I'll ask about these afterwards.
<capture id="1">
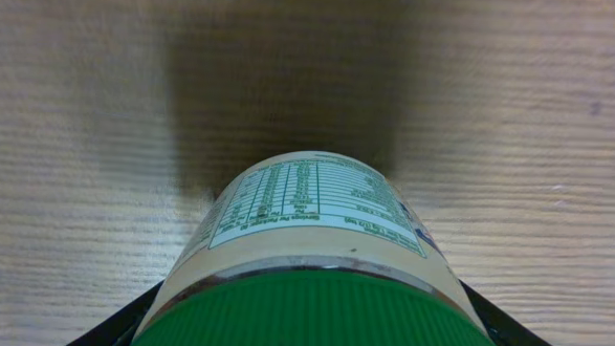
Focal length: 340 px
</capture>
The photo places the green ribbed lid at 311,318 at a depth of 4.9 centimeters.
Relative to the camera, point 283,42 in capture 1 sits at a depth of 10.9 centimeters.
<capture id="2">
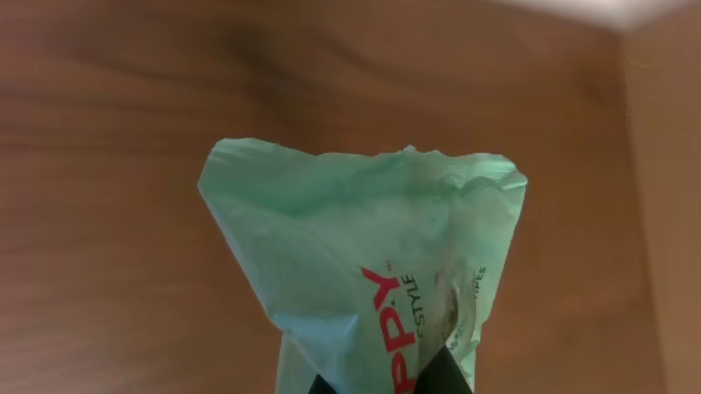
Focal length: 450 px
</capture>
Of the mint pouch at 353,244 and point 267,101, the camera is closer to the mint pouch at 353,244.
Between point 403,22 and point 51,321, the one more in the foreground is point 51,321.
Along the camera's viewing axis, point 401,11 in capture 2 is 39.6 centimeters out.
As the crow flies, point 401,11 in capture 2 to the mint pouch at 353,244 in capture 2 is 36.1 centimeters.
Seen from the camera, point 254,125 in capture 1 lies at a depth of 11.5 centimeters.
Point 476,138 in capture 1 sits 12.4 centimeters from the camera.
